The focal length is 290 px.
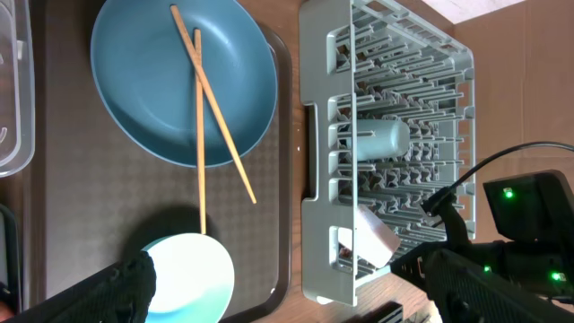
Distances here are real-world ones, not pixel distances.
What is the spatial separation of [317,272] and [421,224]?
36.6cm

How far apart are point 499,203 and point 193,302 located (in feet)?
1.178

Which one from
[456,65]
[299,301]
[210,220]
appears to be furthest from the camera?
[456,65]

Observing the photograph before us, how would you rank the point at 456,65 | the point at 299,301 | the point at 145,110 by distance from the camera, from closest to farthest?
the point at 145,110
the point at 299,301
the point at 456,65

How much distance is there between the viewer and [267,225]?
0.426 meters

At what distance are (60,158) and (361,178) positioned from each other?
0.450 metres

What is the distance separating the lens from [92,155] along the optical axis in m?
0.286

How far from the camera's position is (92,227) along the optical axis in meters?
0.287

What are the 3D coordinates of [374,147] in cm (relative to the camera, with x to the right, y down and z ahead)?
(13.7, -2.3, 46.7)

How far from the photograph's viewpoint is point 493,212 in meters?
0.313

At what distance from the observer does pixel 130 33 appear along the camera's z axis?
0.299 meters

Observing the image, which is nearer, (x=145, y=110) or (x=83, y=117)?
(x=83, y=117)

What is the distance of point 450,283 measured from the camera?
83 mm

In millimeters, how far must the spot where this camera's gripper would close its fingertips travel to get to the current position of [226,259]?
258

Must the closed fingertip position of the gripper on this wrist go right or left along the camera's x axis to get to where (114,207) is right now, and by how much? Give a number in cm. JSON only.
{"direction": "left", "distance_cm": 17.9}

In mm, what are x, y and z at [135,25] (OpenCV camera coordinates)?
(-160, -142, 301)

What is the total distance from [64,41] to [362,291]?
0.607 meters

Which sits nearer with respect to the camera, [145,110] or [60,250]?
[60,250]

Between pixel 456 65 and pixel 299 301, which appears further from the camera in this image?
pixel 456 65

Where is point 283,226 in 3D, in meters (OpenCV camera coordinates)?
(-0.008, 0.098, 0.442)

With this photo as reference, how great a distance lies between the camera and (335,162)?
0.430 m

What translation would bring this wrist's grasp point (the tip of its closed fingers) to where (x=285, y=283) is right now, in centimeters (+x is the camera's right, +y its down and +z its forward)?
(-0.4, 14.9, 34.3)

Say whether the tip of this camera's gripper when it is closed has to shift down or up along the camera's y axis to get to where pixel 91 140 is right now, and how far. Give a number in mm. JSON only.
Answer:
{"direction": "up", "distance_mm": 55}

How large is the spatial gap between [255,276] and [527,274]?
0.318 m

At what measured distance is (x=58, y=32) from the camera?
269 millimetres

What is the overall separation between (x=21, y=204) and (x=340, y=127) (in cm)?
36.7

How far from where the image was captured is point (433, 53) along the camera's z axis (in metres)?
0.653
